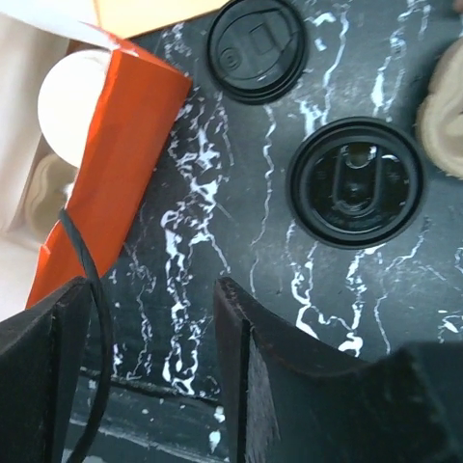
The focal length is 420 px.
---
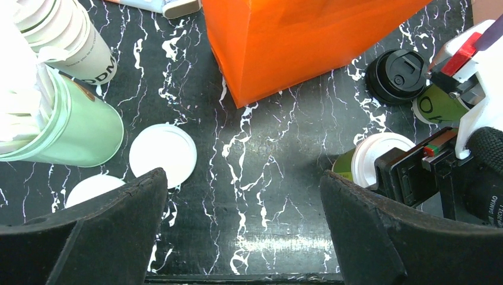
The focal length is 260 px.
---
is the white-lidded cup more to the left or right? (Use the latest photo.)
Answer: Right.
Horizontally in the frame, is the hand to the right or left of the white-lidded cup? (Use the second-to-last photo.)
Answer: Right.
